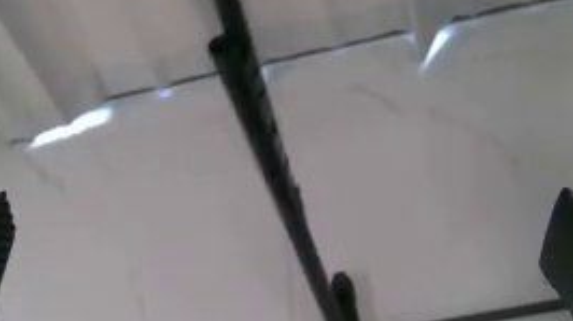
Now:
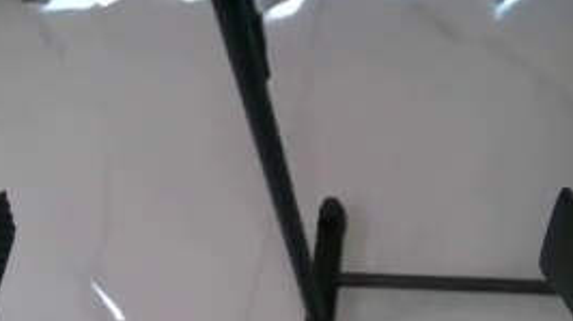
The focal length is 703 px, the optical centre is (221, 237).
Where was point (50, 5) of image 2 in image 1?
[37, 141]
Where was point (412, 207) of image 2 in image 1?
[404, 262]
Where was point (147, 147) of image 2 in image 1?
[164, 256]
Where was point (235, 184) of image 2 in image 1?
[251, 273]
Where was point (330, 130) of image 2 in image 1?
[317, 209]
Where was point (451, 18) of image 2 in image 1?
[390, 90]
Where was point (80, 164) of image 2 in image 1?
[109, 283]
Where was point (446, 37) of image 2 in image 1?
[391, 108]
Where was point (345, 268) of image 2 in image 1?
out of view
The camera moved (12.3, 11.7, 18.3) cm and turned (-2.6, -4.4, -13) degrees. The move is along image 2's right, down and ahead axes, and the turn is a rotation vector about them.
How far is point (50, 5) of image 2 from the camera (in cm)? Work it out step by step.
Same point in image 1: (37, 141)
Lens distortion: small
Without the rotation = (37, 141) rotated by (2.6, 4.4, 13) degrees = (121, 78)
Shift in y = 78 - 5 = 73 px
Pixels from centre = 78 - 237 = -159 px
Depth = (focal length × move down - pixels from centre × move ahead) / shift = (703 × 11.7 - (-159) × 18.3) / 73 = (8225.1 - (-2909.7)) / 73 = 11134.8 / 73 = 152.5 cm
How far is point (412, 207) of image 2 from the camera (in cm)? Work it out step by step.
Same point in image 1: (404, 262)
Lens distortion: small
Without the rotation = (404, 262) rotated by (2.6, 4.4, 13) degrees = (455, 278)
Shift in y = 278 - 207 = 71 px
Pixels from centre = 278 - 237 = 41 px
Depth = (focal length × move down - pixels from centre × move ahead) / shift = (703 × 11.7 - 41 × 18.3) / 71 = (8225.1 - 750.3) / 71 = 7474.8 / 71 = 105.3 cm
